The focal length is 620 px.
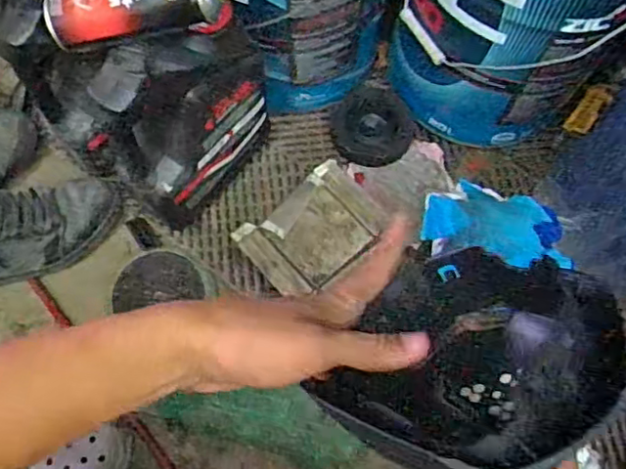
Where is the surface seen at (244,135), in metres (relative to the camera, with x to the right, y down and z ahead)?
(-0.090, -0.129, 0.809)

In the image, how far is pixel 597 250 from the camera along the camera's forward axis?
27.82 inches

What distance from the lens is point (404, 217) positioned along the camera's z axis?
0.868 metres

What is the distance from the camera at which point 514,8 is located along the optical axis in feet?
2.131

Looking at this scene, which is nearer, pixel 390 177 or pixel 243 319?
pixel 243 319

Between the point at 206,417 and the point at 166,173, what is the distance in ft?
0.995

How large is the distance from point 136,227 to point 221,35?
12.17 inches

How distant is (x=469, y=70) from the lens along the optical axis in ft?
2.538

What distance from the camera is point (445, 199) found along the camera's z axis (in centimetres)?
65.5

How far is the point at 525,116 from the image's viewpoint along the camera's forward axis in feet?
2.696

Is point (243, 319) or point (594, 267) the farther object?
point (594, 267)

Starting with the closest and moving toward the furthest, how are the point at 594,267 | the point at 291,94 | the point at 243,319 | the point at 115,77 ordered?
the point at 243,319 < the point at 115,77 < the point at 594,267 < the point at 291,94

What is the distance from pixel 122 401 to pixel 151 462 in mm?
463

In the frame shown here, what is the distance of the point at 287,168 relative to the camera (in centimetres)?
89.9

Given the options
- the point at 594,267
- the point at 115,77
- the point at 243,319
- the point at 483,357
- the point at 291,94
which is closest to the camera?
the point at 243,319

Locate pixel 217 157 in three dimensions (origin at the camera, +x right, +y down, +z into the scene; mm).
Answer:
(-121, -97, 787)

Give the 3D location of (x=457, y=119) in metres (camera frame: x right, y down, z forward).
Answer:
(0.200, -0.160, 0.868)

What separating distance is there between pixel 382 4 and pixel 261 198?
11.99 inches

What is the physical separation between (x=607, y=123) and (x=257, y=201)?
45.1 cm

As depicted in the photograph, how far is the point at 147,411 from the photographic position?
75.5 centimetres

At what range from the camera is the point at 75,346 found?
31.5cm

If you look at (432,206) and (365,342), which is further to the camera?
(432,206)

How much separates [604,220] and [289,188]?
408 mm
